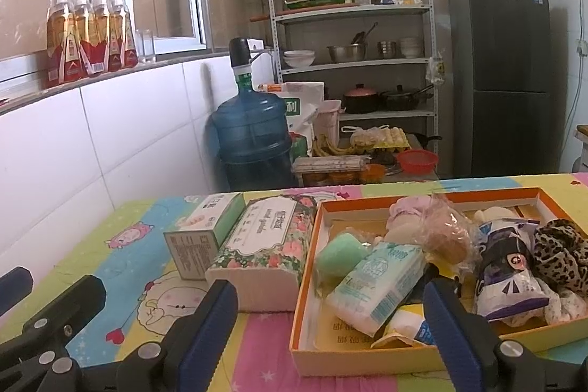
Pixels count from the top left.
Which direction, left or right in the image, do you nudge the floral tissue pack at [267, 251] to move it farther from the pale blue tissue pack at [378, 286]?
left
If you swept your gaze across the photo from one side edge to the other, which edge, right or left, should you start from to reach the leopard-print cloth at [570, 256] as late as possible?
left
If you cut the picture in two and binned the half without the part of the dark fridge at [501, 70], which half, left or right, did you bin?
left
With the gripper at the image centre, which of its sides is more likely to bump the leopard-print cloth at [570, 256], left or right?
right
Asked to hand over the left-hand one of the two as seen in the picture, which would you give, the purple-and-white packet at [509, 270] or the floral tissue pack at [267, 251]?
the floral tissue pack
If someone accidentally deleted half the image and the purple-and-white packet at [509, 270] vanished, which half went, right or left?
right
